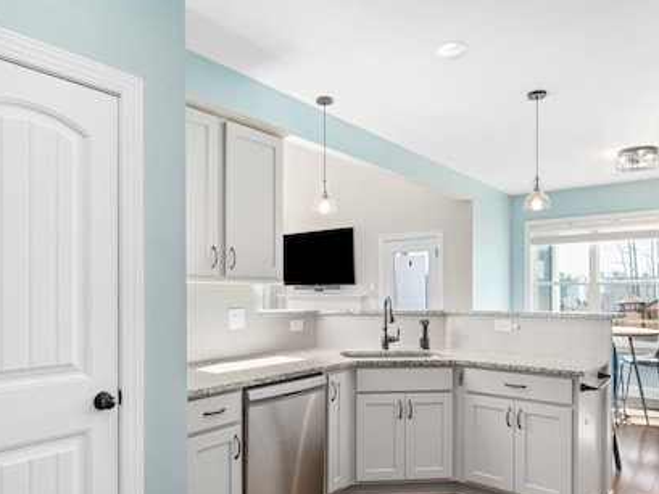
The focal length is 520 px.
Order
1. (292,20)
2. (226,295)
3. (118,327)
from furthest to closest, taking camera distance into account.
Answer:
1. (226,295)
2. (292,20)
3. (118,327)

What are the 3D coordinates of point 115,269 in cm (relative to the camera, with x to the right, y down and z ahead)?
(-76, 9, 184)

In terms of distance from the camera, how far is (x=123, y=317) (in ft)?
6.03

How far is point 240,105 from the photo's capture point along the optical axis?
324cm

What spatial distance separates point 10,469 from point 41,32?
136 cm

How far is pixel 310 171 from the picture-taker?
7.34 metres

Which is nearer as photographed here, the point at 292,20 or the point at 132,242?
the point at 132,242

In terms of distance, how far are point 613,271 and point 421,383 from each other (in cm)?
451

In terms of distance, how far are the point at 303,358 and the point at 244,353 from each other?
1.29 ft

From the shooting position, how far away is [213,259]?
284 cm

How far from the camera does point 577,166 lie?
18.6 feet

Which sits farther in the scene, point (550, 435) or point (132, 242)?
point (550, 435)

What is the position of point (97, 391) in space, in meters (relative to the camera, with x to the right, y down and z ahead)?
(-0.80, 0.50, 1.75)

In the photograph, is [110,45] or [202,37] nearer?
[110,45]

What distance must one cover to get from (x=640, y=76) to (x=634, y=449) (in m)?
2.80

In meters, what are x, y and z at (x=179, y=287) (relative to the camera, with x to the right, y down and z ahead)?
(-0.59, 0.16, 2.06)

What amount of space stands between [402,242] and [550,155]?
6.60 ft

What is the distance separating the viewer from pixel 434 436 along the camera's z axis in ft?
10.2

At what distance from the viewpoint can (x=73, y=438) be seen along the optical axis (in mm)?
1679

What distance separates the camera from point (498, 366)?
116 inches

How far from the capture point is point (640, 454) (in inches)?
154

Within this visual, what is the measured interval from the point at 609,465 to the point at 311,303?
4.53m

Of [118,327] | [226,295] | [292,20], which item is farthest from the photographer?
[226,295]
